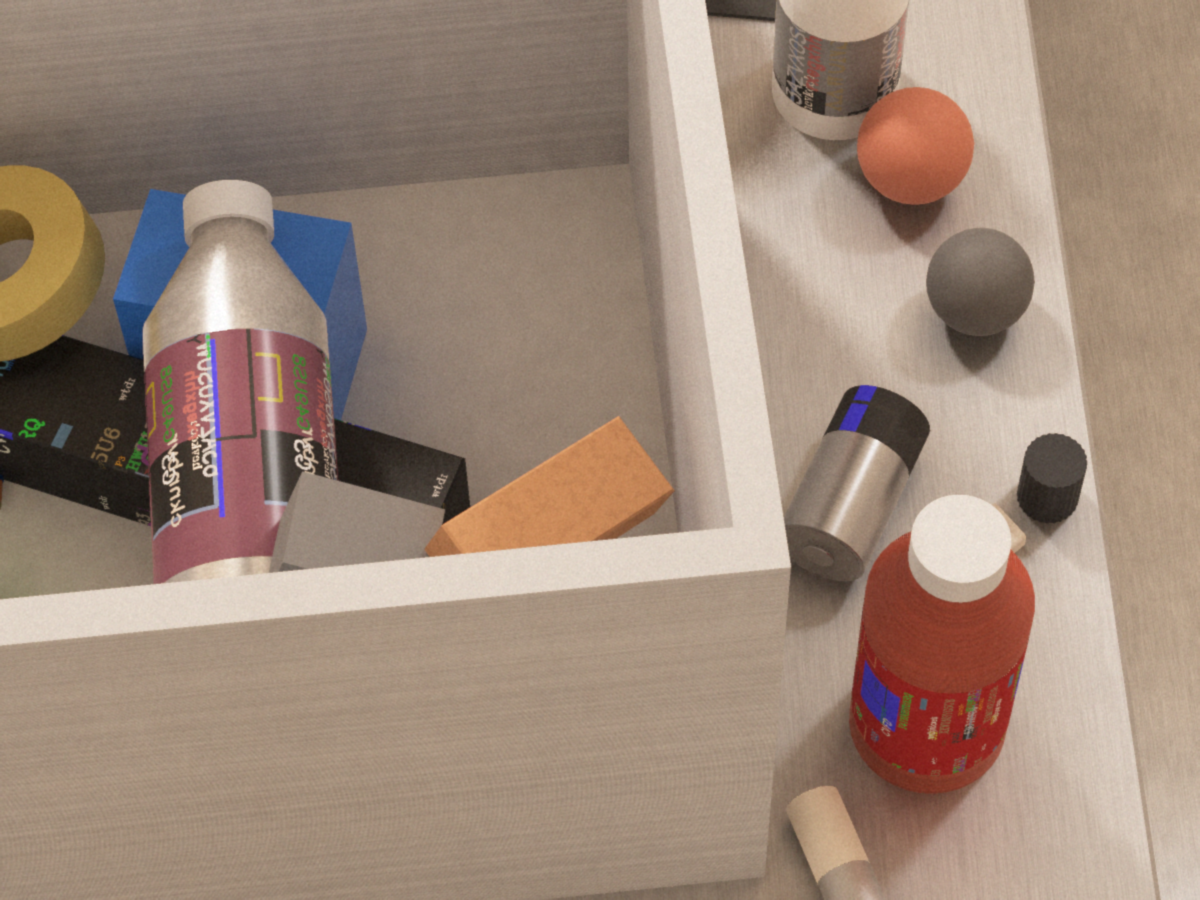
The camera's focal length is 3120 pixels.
> Let me know whether the box @ (564,499) is farther from the camera than 200 cm. (yes/no)
no
> Depth to the surface at (558,415), please. Use a full sentence.
The camera's distance to the surface at (558,415) comes out to 111.1 cm.
> Looking at this photo, what's the depth of the ball @ (980,281)? Use a full sentence.
The depth of the ball @ (980,281) is 109.8 cm.
